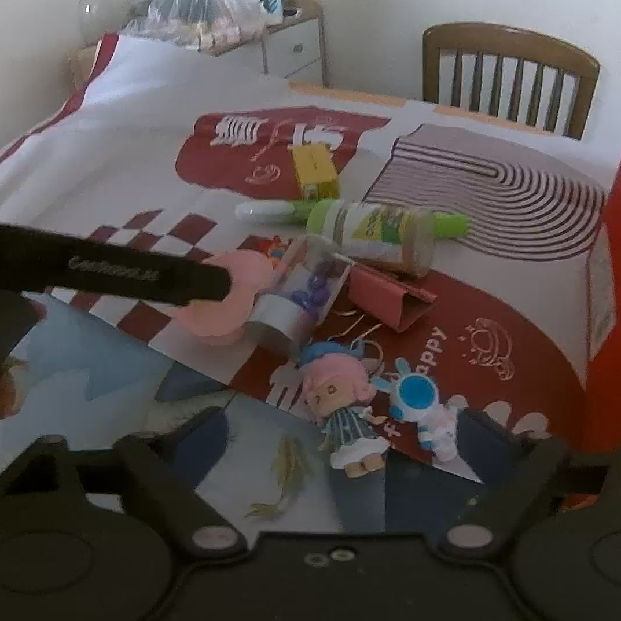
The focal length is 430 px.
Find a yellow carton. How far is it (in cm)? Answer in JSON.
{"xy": [316, 172], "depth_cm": 33.7}
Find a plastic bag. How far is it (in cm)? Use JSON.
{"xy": [194, 10], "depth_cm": 69.2}
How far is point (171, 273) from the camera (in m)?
0.16
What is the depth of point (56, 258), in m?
0.12
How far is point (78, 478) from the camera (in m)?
0.07
